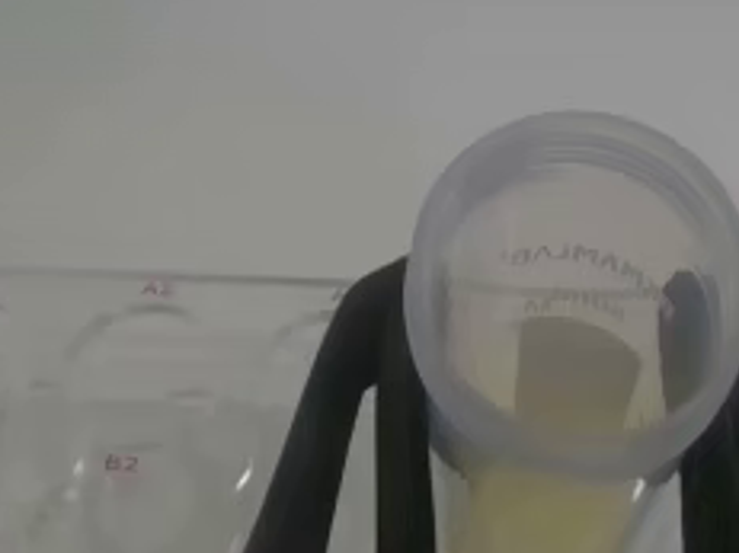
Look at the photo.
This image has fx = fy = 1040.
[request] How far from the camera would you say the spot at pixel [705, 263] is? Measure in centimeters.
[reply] 10.2 centimeters
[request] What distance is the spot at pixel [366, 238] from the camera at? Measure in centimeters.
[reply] 30.1 centimeters
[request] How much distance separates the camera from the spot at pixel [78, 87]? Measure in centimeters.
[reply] 33.9 centimeters
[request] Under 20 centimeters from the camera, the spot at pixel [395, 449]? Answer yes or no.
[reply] Yes
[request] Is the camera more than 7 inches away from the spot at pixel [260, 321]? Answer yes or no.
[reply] Yes
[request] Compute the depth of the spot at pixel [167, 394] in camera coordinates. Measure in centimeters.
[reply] 26.6 centimeters
